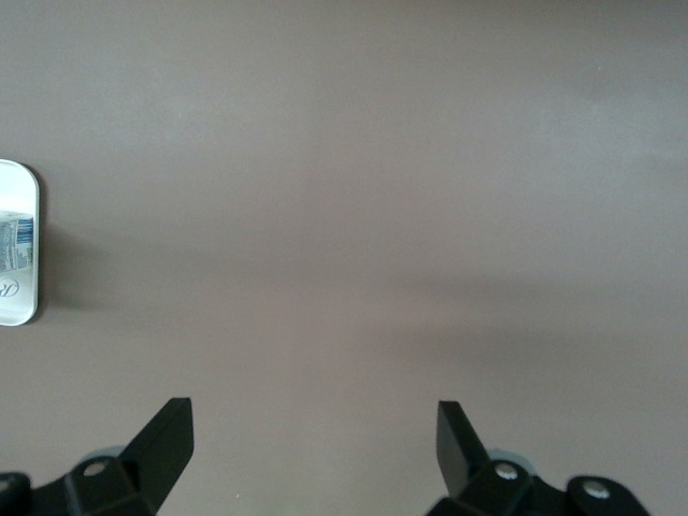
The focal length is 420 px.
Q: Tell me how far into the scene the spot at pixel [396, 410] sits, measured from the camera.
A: 0.610 meters or so.
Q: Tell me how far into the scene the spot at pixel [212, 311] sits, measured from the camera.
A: 0.574 meters or so.
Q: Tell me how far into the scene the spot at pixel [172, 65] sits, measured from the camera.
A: 0.508 meters or so.
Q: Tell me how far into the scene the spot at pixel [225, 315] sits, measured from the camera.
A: 0.576 meters or so.
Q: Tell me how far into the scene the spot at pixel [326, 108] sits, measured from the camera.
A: 0.523 meters or so.
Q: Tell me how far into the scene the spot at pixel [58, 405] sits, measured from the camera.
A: 0.598 meters or so.
